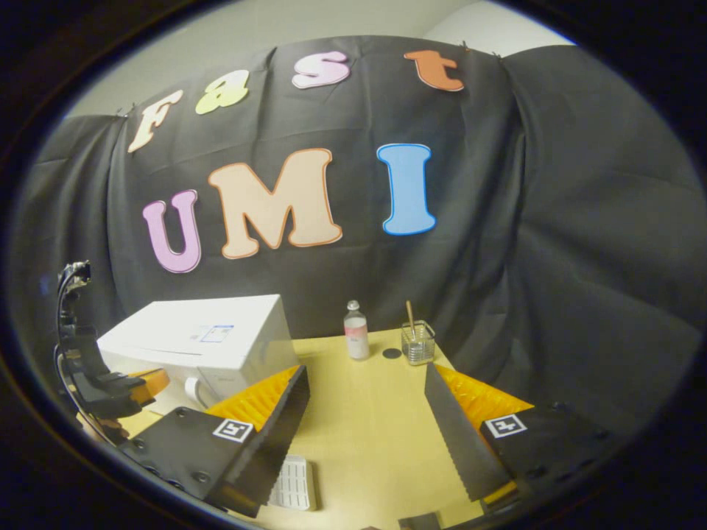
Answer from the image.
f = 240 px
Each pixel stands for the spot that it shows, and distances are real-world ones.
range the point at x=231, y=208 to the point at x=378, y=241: 44.0 cm.
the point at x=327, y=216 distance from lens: 63.1 cm.
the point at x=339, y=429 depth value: 36.8 cm.
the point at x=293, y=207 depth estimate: 61.8 cm.
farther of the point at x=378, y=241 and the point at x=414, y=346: The point at x=378, y=241.
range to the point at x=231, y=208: 60.3 cm.
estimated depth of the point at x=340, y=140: 57.2 cm.
